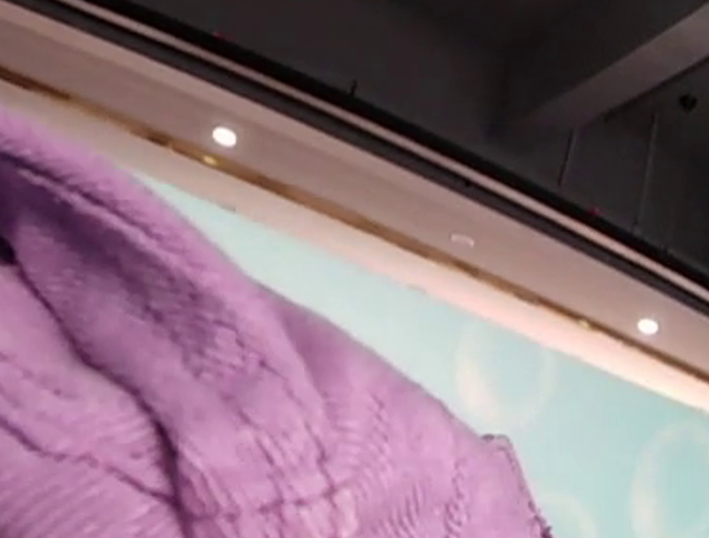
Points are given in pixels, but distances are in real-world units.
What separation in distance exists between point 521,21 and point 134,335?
10.915ft

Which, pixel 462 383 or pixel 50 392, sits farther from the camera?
pixel 462 383

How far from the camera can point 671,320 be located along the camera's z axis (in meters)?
3.62

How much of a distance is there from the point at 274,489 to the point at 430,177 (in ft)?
9.78

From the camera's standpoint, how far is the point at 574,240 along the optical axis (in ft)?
10.58

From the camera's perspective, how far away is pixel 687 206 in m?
3.64

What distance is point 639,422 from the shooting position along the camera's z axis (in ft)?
2.88

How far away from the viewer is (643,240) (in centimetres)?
331.0

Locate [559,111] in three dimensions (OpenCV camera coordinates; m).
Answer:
(0.837, -0.604, 3.073)

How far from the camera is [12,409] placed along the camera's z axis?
73 mm

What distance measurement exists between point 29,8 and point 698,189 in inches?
123.84

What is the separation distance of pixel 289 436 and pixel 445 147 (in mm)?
3026

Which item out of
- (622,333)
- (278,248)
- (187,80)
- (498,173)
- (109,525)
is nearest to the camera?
(109,525)

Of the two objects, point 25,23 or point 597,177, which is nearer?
point 25,23

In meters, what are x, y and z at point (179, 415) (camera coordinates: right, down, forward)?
(-0.017, 0.015, 0.077)

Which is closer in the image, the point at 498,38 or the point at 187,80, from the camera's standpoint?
the point at 187,80

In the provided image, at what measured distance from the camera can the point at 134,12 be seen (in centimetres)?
264.7

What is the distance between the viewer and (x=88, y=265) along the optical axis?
86 millimetres

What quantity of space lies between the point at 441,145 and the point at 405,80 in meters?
0.37

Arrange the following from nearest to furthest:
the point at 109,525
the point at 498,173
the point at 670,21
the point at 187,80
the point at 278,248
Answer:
the point at 109,525 < the point at 278,248 < the point at 670,21 < the point at 187,80 < the point at 498,173

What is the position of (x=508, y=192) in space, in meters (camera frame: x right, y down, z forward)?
(0.613, -0.288, 3.109)

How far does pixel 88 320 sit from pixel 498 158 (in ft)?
10.75

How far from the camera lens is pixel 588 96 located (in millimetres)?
2903
